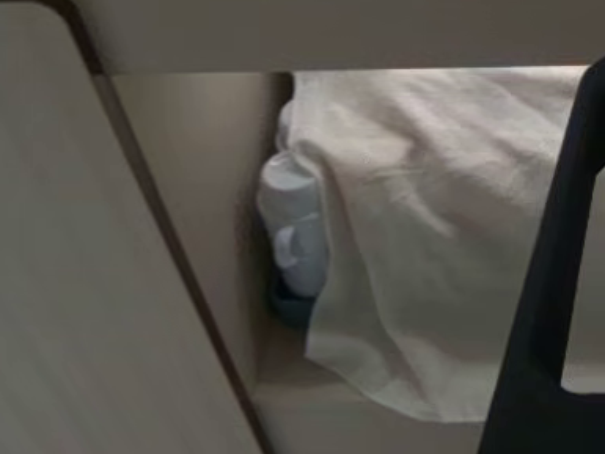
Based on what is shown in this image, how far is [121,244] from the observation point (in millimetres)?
807

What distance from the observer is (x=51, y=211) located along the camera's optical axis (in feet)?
2.594

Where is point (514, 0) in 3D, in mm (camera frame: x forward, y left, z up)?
(574, -121, 131)

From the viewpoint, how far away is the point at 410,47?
62.0 cm

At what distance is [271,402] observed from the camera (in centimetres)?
98.1

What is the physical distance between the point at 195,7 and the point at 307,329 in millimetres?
426

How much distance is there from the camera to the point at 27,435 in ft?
3.431

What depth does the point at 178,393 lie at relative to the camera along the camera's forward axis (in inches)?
37.51

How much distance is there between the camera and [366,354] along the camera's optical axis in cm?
94.8

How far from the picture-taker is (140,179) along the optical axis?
0.759m

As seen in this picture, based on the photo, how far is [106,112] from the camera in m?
0.707

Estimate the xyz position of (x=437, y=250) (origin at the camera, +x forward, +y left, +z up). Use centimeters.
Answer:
(90.7, -12.0, -2.1)

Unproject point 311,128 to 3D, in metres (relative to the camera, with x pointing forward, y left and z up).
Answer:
(0.927, -0.011, 0.089)

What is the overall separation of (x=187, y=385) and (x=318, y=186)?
20.5 cm

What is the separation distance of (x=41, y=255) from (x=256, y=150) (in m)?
0.197
